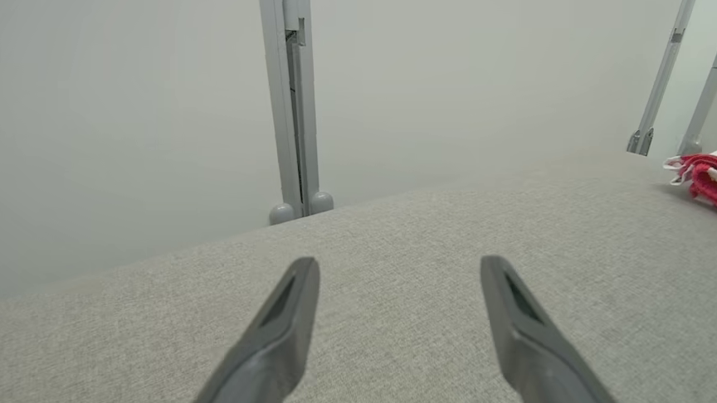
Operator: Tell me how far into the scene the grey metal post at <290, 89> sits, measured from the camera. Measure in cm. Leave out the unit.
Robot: 61.6
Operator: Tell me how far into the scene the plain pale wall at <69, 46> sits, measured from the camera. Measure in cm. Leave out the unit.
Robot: 47.0
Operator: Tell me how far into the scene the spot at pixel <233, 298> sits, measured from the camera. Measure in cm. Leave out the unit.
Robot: 26.1
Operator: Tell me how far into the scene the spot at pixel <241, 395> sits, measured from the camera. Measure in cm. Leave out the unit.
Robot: 6.6
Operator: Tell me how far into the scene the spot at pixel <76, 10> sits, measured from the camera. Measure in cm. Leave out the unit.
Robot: 46.2
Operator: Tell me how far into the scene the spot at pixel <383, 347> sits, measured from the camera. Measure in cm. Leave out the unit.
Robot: 21.2
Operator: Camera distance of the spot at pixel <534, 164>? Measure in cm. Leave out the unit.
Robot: 50.1
